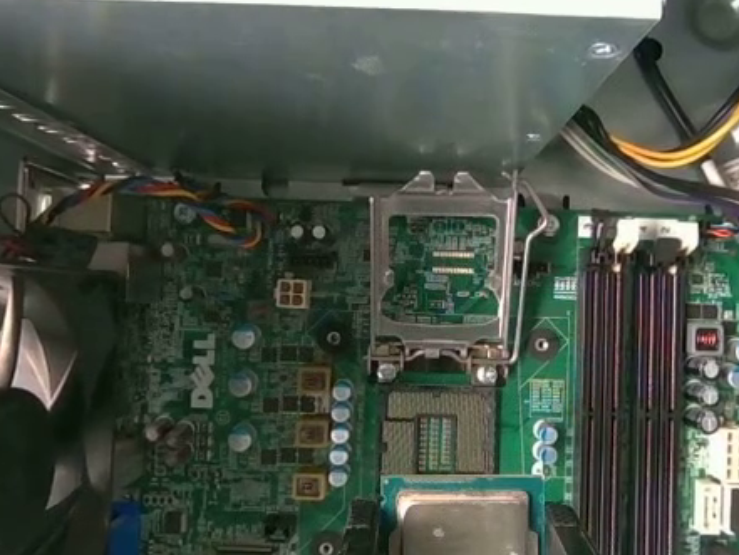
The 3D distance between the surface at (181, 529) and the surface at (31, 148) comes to 0.14 m.
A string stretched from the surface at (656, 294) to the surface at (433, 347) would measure 0.08 m.
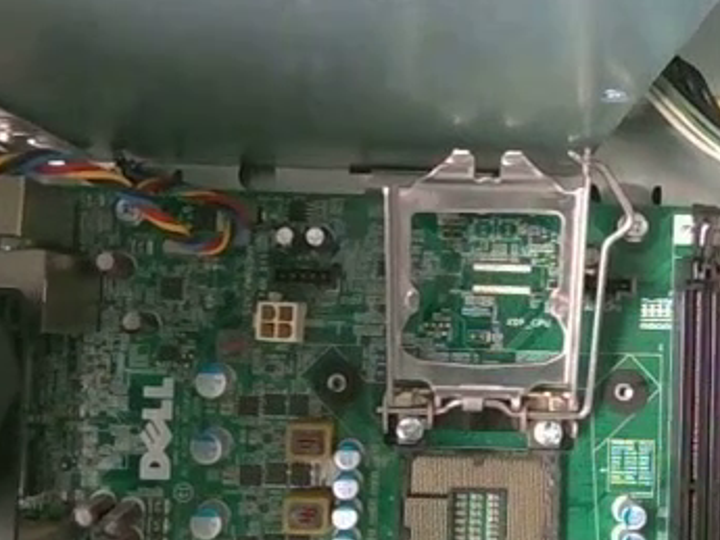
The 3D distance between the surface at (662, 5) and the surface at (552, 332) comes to 0.12 m.
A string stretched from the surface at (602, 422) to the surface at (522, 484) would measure 0.03 m.
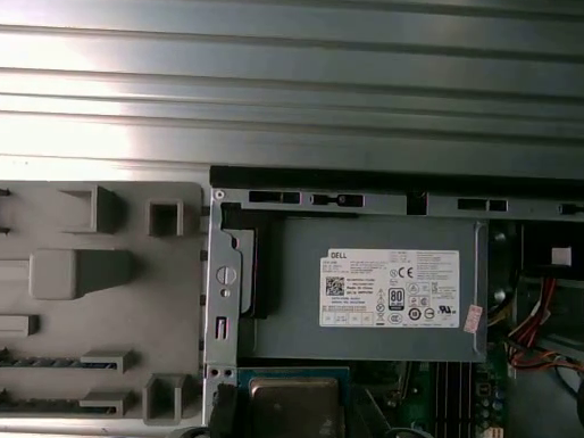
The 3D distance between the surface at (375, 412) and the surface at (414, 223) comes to 0.14 m.
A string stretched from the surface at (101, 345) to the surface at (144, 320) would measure 0.04 m.
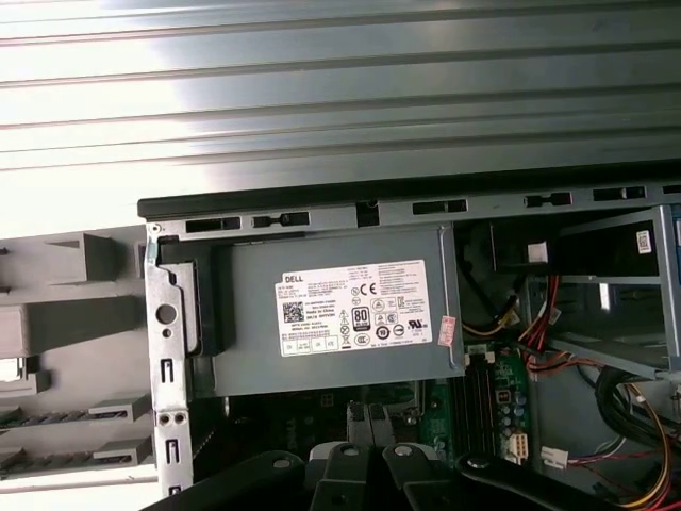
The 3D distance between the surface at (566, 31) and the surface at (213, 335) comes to 0.41 m.
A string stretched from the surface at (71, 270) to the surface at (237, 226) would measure 0.25 m.
